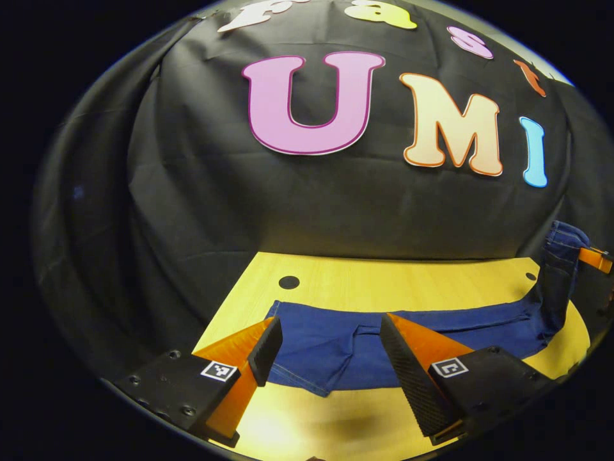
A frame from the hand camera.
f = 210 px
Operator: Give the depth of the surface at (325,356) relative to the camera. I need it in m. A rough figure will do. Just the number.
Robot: 0.29
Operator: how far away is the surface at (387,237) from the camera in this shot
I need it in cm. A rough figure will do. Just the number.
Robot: 53
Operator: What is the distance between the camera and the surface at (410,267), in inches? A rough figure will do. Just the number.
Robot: 21
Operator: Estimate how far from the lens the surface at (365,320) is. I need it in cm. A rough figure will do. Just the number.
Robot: 37
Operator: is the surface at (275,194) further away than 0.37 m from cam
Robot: yes
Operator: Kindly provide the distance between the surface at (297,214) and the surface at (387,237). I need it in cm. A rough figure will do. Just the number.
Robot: 26
